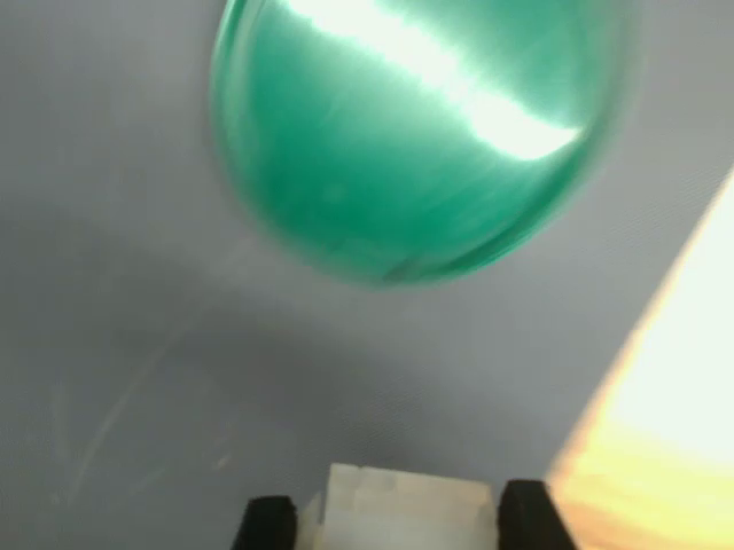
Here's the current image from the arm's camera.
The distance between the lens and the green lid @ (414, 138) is 16.9 cm.
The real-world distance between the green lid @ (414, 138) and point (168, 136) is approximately 5.9 cm.
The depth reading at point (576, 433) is 19.7 cm.
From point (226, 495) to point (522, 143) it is 12.4 cm.
